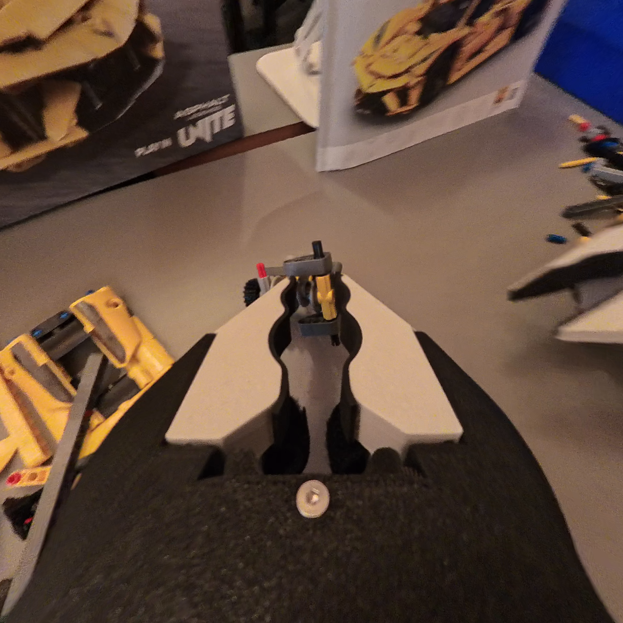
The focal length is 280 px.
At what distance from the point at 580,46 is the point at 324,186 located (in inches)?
14.15

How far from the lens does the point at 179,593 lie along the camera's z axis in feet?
0.136

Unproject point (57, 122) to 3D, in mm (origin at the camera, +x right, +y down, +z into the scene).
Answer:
(-176, -132, 197)

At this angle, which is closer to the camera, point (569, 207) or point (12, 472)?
point (12, 472)

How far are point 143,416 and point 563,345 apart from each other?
0.265 meters

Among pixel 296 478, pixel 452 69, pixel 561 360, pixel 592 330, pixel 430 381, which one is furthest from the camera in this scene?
pixel 452 69

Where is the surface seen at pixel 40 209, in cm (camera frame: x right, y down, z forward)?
(-21.9, -8.3, 23.2)

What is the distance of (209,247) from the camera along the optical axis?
23.2 centimetres

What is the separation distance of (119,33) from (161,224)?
0.122 m

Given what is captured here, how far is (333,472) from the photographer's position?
0.168m

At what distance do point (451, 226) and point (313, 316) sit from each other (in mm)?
174

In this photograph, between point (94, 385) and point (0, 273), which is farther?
point (0, 273)

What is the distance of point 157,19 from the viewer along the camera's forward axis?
186 millimetres

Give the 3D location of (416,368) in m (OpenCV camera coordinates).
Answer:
(0.031, 0.016, 0.081)

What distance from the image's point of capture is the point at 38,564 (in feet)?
0.457

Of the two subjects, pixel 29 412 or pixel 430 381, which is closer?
pixel 430 381

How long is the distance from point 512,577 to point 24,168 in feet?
1.055

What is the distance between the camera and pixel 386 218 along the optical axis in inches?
9.87

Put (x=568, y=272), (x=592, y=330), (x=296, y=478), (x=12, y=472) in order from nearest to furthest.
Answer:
(x=296, y=478)
(x=592, y=330)
(x=568, y=272)
(x=12, y=472)

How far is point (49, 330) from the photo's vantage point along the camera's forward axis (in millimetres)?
177

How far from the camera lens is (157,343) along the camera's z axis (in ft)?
0.628

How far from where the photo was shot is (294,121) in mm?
303

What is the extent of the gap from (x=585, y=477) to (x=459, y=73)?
0.335 m
